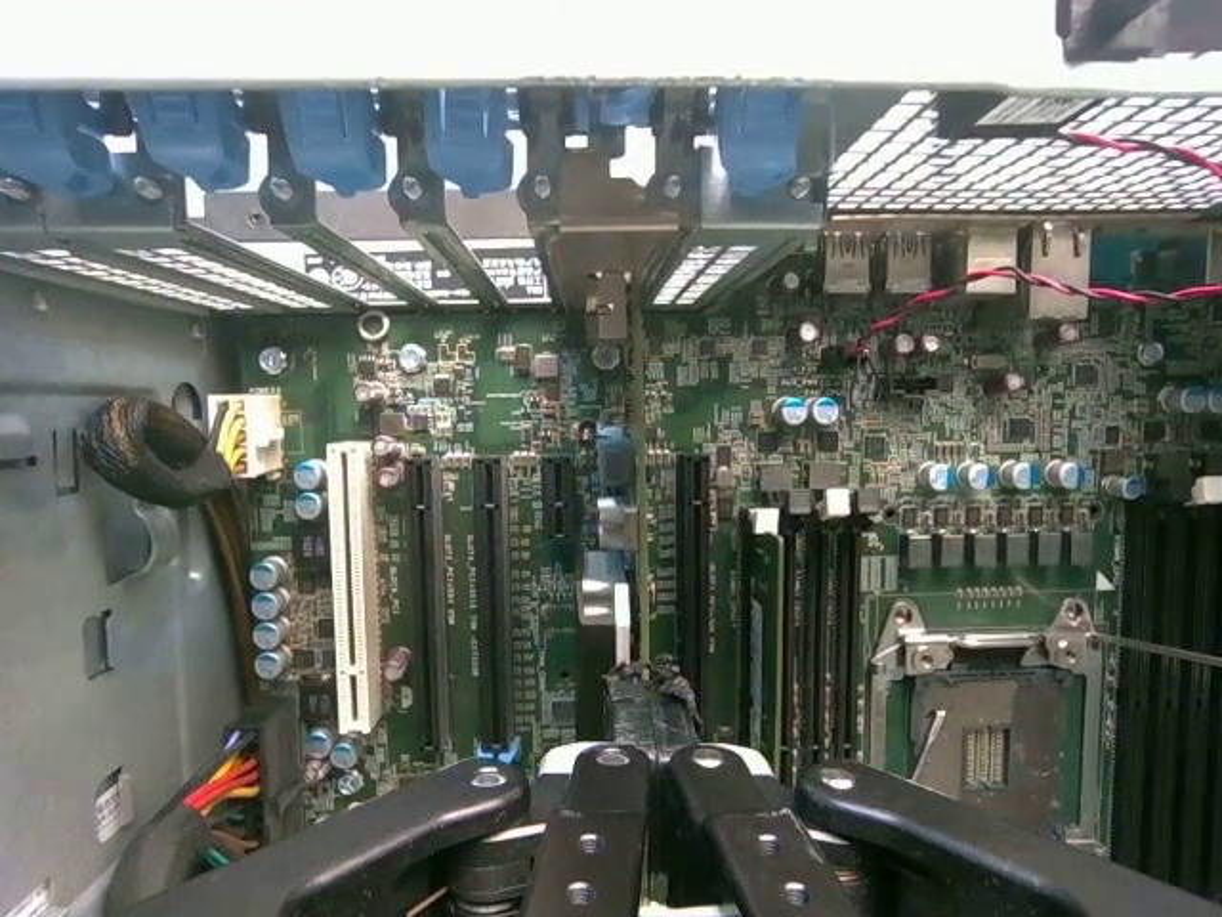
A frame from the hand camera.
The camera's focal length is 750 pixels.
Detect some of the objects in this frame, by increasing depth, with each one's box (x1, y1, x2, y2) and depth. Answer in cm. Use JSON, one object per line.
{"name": "blue plastic clip", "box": [0, 92, 115, 197], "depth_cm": 10.3}
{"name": "blue plastic clip", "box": [279, 90, 386, 197], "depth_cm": 10.3}
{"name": "blue plastic clip", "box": [126, 92, 250, 191], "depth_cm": 10.4}
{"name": "blue plastic clip", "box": [716, 88, 802, 199], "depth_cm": 10.6}
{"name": "blue plastic clip", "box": [426, 88, 514, 199], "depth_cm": 10.7}
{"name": "white expansion slot", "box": [327, 441, 382, 734], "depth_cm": 21.9}
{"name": "cylindrical capacitor", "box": [292, 458, 327, 491], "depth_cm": 22.2}
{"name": "cylindrical capacitor", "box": [294, 491, 327, 522], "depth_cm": 22.3}
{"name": "cylindrical capacitor", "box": [252, 617, 290, 650], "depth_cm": 22.4}
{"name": "cylindrical capacitor", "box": [250, 588, 290, 621], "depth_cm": 22.4}
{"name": "cylindrical capacitor", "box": [248, 556, 288, 590], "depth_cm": 22.4}
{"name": "cylindrical capacitor", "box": [771, 395, 810, 428], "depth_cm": 22.4}
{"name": "cylindrical capacitor", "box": [382, 646, 412, 682], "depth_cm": 22.5}
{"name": "cylindrical capacitor", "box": [254, 646, 292, 680], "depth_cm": 22.5}
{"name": "cylindrical capacitor", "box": [957, 460, 989, 491], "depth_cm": 22.7}
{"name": "cylindrical capacitor", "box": [916, 460, 951, 493], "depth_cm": 22.7}
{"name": "cylindrical capacitor", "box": [999, 460, 1035, 491], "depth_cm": 22.8}
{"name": "cylindrical capacitor", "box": [1044, 458, 1085, 491], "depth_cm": 22.8}
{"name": "black RAM slot", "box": [472, 458, 514, 747], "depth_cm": 22.9}
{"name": "cylindrical capacitor", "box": [1102, 476, 1146, 501], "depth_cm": 23.0}

